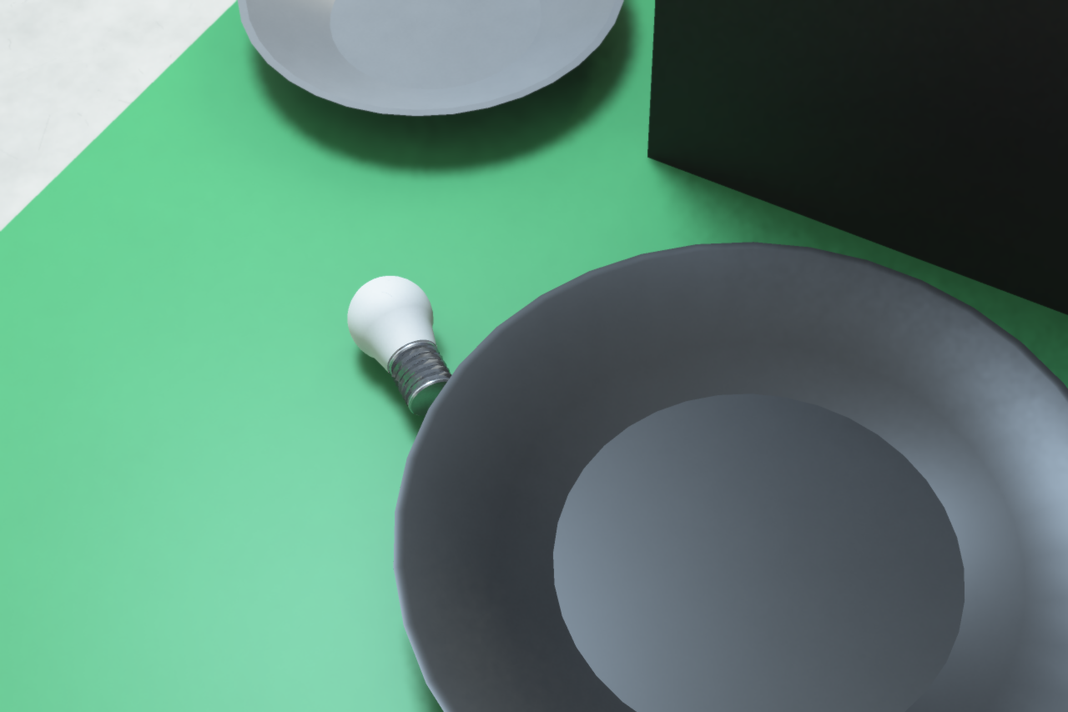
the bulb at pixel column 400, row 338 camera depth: 479 mm
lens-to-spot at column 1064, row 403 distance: 456 mm
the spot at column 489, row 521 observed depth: 451 mm
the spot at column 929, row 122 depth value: 475 mm
